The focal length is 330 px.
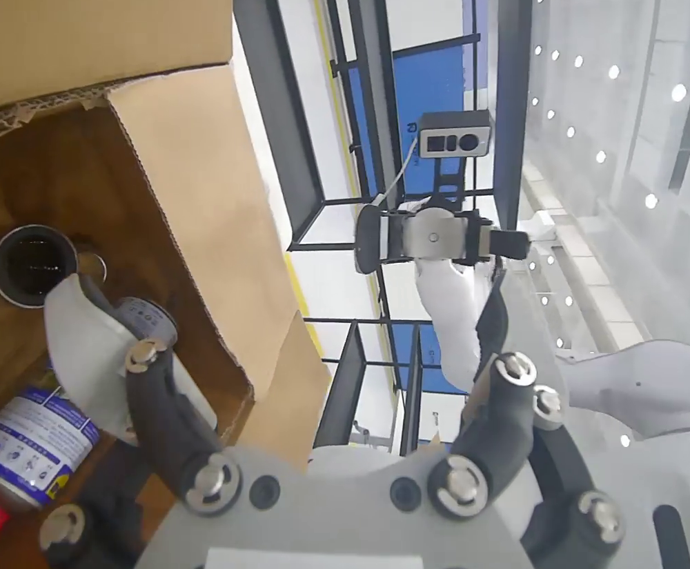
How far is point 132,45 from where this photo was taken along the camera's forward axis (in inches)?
5.51

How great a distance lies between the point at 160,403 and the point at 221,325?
0.154m

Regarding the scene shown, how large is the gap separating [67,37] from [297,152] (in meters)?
1.137

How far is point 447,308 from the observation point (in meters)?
0.476

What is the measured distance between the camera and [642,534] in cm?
29.7

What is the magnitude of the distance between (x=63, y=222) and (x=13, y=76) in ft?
0.569

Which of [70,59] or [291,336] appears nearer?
[70,59]

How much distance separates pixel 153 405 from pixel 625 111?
592.6 centimetres

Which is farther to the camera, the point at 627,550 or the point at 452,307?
the point at 452,307

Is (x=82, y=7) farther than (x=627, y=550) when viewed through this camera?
No

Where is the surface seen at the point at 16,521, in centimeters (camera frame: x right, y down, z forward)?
(-22.0, 16.0, 20.3)

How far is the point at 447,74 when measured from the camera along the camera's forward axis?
2.462 meters

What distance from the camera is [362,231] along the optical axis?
0.269 m

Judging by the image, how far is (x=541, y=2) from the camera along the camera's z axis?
15.226 feet

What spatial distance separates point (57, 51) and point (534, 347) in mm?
193

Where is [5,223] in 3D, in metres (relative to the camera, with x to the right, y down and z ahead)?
(-0.245, -0.043, 0.216)

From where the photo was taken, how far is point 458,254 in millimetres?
303

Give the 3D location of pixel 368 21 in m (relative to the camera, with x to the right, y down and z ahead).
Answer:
(0.059, -0.640, 0.745)

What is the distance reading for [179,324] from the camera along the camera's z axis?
0.277m

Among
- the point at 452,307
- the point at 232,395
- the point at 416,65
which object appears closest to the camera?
the point at 232,395

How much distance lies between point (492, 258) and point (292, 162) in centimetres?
102.0

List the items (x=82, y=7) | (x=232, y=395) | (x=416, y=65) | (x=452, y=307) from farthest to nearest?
1. (x=416, y=65)
2. (x=452, y=307)
3. (x=232, y=395)
4. (x=82, y=7)

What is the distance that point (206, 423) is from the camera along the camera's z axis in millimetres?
74
